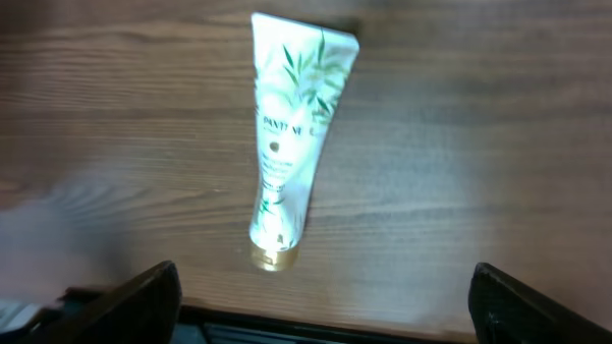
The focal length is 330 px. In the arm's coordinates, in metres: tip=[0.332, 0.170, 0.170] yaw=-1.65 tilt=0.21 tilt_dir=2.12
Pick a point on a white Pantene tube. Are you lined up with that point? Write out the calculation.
White Pantene tube: pixel (303, 53)
Where the gripper would land: (366, 81)
Gap right in the image ≈ -0.038 m
Gap up in the image ≈ 0.028 m
Image right, in the arm's axes = (cos(yaw), sin(yaw)) = (cos(-1.65), sin(-1.65)) = (-0.079, -0.997)
Image up, in the arm's axes = (-sin(yaw), cos(yaw)) = (0.997, -0.079)
Move = gap right × image right + gap up × image up = -0.038 × (-0.079, -0.997) + 0.028 × (0.997, -0.079) = (0.031, 0.036) m
Goal = tip + move = (0.332, 0.170) + (0.031, 0.036) = (0.363, 0.206) m
Distance to move = √(0.031² + 0.036²) = 0.048 m
Lined up (within 0.02 m)? 0.048 ≥ 0.02, so no
